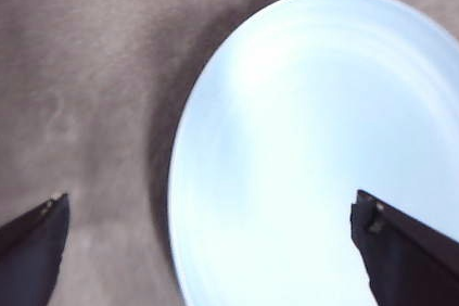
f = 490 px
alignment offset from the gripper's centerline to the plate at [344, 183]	6.8 centimetres to the right, then 5.2 centimetres down.
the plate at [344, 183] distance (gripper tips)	13.7 centimetres.
